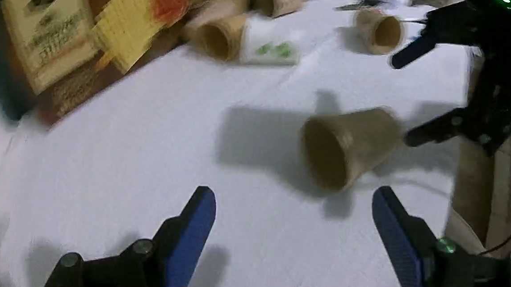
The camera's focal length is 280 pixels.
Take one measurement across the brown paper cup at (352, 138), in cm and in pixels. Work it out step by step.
Physical span ≈ 5.7 cm
Endpoints: (349, 112), (358, 177)
Apparent span = √((358 - 349)² + (177 - 112)²) = 66 px
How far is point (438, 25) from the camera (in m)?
0.233
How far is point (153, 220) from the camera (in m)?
0.220
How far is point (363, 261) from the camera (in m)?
0.203
